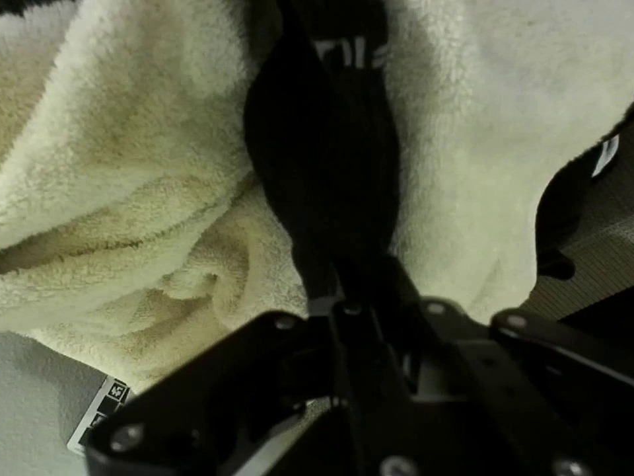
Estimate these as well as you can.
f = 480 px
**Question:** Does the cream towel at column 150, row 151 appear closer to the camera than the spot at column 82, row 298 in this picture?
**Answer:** yes

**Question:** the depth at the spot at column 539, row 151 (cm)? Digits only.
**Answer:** 21.0

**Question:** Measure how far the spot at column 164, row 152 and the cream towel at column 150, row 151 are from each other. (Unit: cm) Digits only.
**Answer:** 0.5

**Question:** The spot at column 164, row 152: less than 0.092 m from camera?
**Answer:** no

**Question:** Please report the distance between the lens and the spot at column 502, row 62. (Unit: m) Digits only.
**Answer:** 0.172

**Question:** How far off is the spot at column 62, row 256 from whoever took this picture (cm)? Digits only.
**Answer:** 20.3

